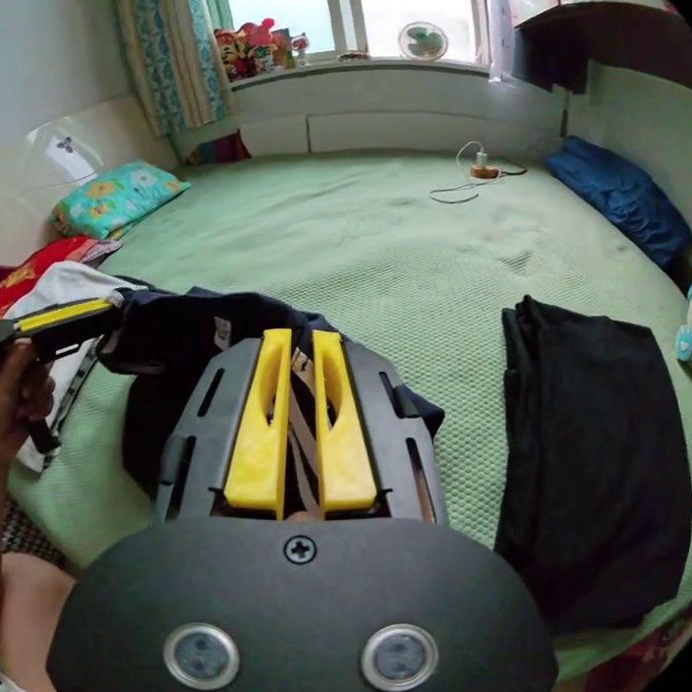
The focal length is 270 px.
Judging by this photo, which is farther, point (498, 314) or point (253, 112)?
point (253, 112)

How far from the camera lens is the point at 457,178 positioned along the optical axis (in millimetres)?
736

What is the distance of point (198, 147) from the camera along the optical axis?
1.082 meters

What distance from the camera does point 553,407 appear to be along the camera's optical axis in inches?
7.89

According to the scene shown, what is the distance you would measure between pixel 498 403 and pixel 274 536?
0.886 ft

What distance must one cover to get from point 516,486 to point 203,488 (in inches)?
9.37

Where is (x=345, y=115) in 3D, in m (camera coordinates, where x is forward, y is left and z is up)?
(0.963, -0.029, 1.015)

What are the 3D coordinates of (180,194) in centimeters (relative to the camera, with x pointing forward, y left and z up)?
(87.1, 65.2, 61.8)

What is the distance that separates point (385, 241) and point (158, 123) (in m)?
1.420

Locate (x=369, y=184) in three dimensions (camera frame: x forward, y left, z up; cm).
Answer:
(72.5, -7.8, 47.1)

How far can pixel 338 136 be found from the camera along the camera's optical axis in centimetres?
104.3

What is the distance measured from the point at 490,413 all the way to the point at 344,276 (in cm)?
27.1

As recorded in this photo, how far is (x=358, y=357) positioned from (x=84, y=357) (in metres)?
0.447

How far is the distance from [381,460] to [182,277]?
517mm

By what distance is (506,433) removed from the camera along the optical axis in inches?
9.24

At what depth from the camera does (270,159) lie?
105.2 centimetres

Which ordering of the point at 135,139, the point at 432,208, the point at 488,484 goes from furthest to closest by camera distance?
the point at 135,139 → the point at 432,208 → the point at 488,484

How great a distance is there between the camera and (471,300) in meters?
0.354

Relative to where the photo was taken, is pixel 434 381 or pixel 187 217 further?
pixel 187 217

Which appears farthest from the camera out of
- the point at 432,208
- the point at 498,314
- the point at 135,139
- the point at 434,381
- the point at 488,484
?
the point at 135,139

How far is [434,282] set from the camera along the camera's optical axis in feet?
1.262

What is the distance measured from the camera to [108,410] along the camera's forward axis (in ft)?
0.899

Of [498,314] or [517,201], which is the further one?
[517,201]
